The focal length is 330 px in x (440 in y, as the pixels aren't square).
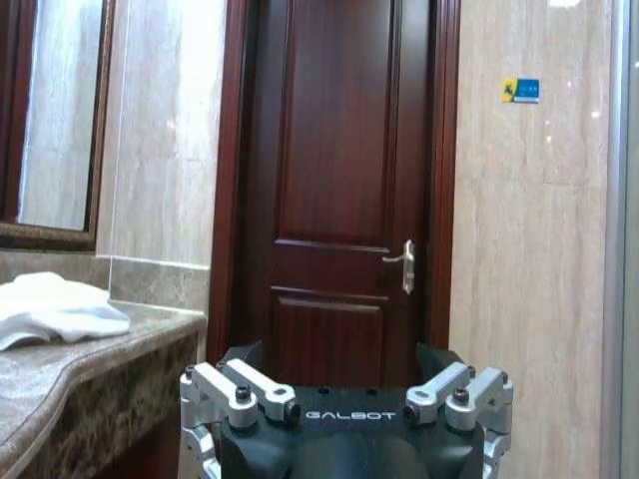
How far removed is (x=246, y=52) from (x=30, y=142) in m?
0.80

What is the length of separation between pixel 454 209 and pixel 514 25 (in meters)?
0.53

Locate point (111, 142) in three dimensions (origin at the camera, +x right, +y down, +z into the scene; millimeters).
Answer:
(-747, -267, 1134)

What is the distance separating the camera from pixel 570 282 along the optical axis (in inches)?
41.66

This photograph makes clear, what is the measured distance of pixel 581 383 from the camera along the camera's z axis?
1.03 meters

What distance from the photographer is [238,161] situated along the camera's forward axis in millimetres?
1133

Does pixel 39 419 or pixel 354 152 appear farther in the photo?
pixel 354 152

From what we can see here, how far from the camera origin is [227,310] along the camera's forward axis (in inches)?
43.16

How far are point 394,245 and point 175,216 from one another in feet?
2.58

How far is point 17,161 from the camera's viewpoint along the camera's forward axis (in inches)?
45.41

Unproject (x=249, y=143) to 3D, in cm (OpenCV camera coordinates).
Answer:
(-28.1, -28.2, 121.6)

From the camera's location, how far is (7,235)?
775 mm

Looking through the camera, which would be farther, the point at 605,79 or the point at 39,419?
the point at 605,79

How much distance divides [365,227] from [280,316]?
40.0cm

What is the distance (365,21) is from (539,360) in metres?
1.09

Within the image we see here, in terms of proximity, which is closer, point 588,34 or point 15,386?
point 15,386

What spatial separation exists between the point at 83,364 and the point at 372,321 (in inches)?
33.76

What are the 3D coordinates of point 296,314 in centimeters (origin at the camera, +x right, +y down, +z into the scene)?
(-10.4, 19.5, 119.3)

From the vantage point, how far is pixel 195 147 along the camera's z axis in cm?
115.5

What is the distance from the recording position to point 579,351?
103.9 cm

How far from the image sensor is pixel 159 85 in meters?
1.18
